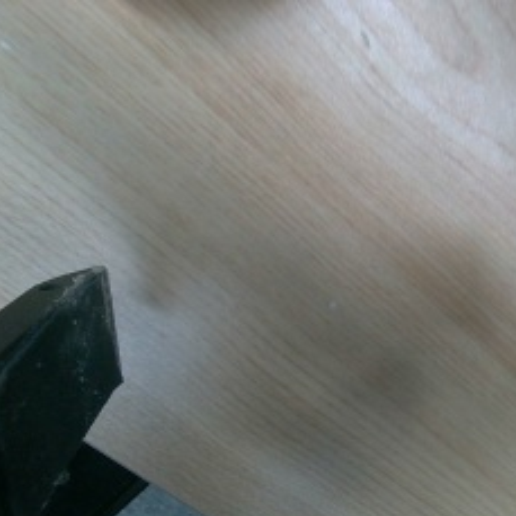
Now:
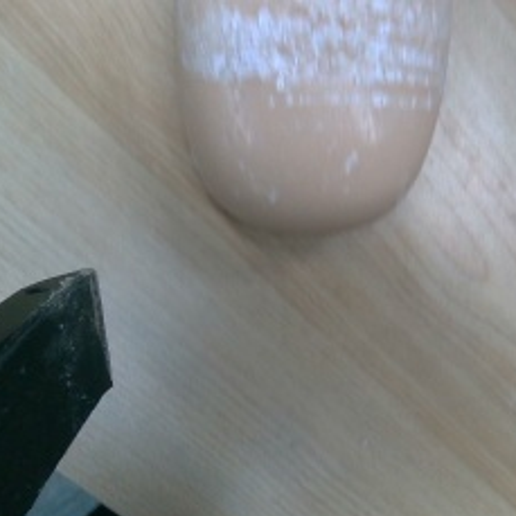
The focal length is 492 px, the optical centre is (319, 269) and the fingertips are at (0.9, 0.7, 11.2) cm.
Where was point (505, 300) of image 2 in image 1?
[506, 99]
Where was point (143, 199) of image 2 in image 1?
out of view
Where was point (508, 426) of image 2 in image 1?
out of view
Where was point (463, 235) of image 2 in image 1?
[442, 6]
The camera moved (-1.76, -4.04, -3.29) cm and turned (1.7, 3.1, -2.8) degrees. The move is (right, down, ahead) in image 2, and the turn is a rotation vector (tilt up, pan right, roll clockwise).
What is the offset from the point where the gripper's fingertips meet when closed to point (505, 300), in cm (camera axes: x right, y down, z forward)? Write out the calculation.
In image 1: (506, 99)
Lens distortion: small
Without the rotation = (506, 99) rotated by (-1.7, -3.1, 2.8) degrees = (482, 127)
Shift in y = 127 - 300 = -173 px
Pixels from centre = 127 - 269 = -142 px
Depth = (focal length × move down - pixels from centre × move ahead) / shift = (492 × (-4.04) - (-142) × (-3.29)) / (-173) = (-1987.68 - 467.18) / (-173) = -2454.86 / (-173) = 14.2 cm
Right of the camera = (x - centre x) × depth / focal length = (505 - 319) × 14.2 / 492 = 5.4 cm
Down from the camera = (y - centre y) × depth / focal length = (300 - 269) × 14.2 / 492 = 0.9 cm
From the fingertips = (right, down, depth) - fingertips = (5.4, 0.9, 14.2) - (0.9, 0.7, 11.2) = (4.5, 0.2, 3.0) cm
Between the fingers? no
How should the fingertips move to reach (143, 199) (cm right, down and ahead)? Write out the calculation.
In image 1: out of view, so can't triangulate
Depth ≈ 12.3 cm
Right of the camera = (x - centre x) × depth / focal length = (143 - 319) × 12.3 / 492 = -4.4 cm
Down from the camera = (y - centre y) × depth / focal length = (199 - 269) × 12.3 / 492 = -1.8 cm
From the fingertips = (right, down, depth) - fingertips = (-4.4, -1.8, 12.3) - (0.9, 0.7, 11.2) = (-5.3, -2.5, 1.1) cm
Between the fingers? no
